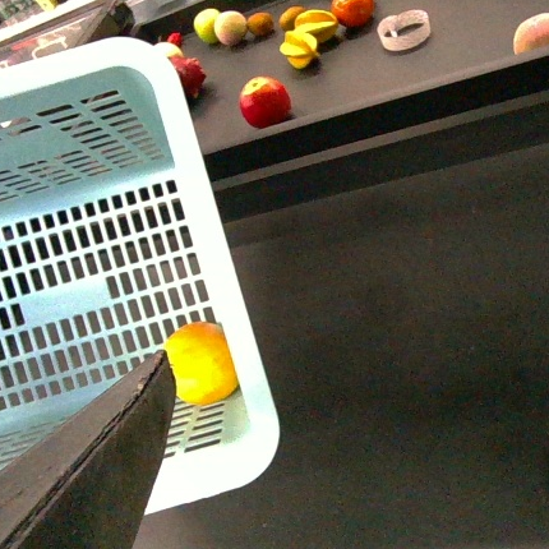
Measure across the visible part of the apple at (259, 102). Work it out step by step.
Physical span ~ 9.6 cm
Opposite edges: (240, 110), (288, 92)
Apparent span = sqrt((288 - 240)**2 + (110 - 92)**2) = 51 px
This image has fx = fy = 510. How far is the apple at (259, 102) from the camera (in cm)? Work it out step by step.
Depth = focal length * physical span / apparent span = 510 * 9.6 / 51 = 96.0 cm
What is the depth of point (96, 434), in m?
0.073
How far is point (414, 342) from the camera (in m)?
0.578
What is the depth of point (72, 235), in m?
0.512
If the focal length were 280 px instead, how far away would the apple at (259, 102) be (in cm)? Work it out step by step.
Depth = focal length * physical span / apparent span = 280 * 9.6 / 51 = 52.7 cm
